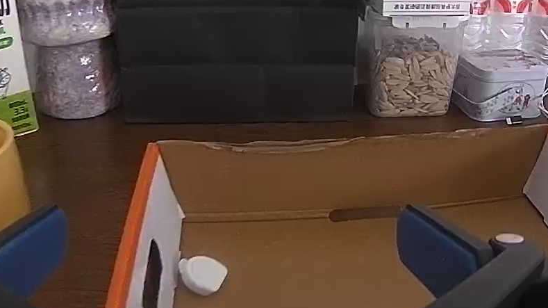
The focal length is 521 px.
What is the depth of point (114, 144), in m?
0.521
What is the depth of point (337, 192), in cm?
38.7
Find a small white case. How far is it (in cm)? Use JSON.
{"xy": [203, 272], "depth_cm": 32.0}
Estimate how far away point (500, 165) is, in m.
0.383
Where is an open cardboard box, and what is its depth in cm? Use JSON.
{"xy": [375, 174], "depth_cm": 38.2}
